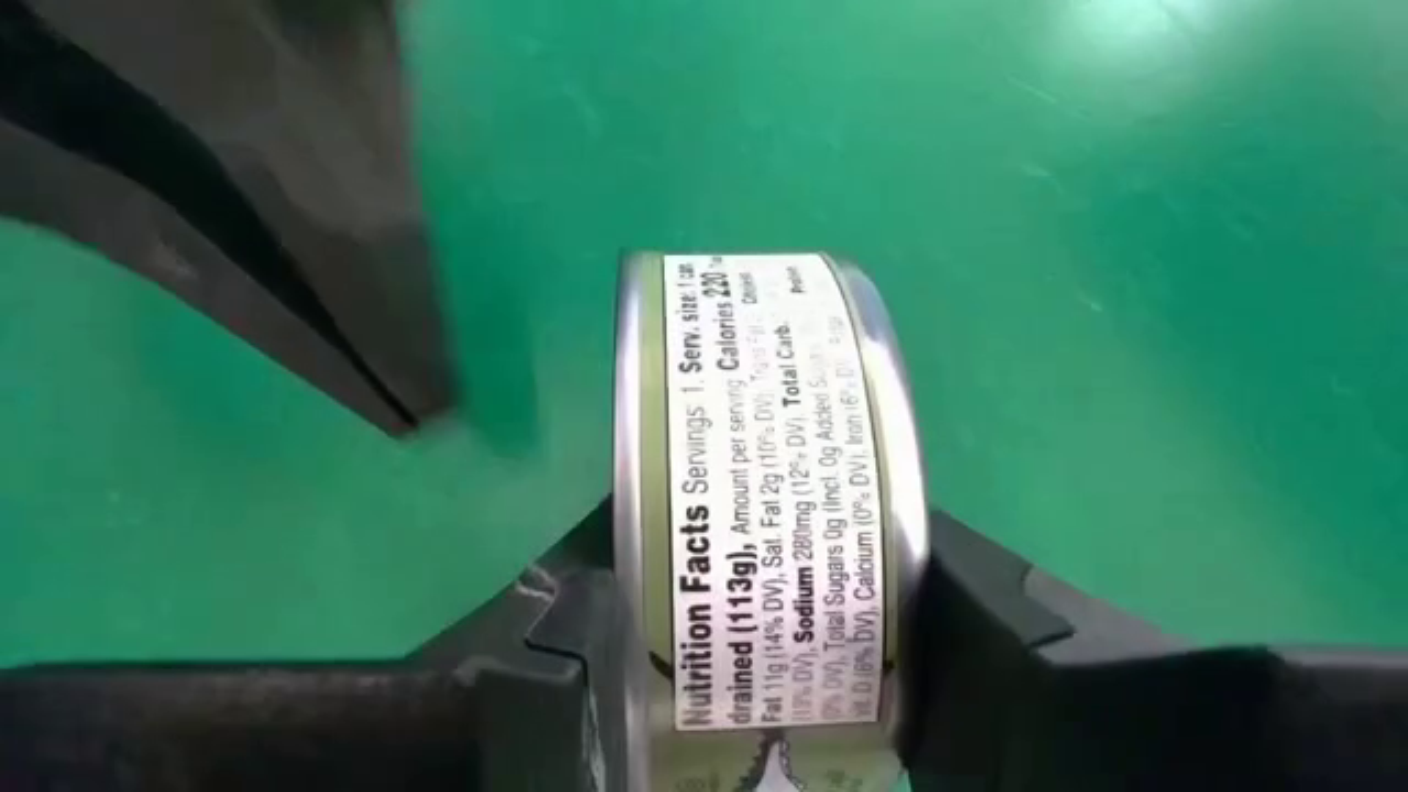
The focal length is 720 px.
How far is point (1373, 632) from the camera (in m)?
0.166
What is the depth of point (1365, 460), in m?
0.175
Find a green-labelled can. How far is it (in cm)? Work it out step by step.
Position in the image: (771, 469)
Endpoints: (614, 522), (925, 522)
Size in pixels = 925 - 614 = 311 px
Actual size ~ 3.3 cm
Distance = focal length * actual size / size in pixels = 720 * 3.3 / 311 = 7.6 cm
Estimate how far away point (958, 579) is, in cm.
7.2
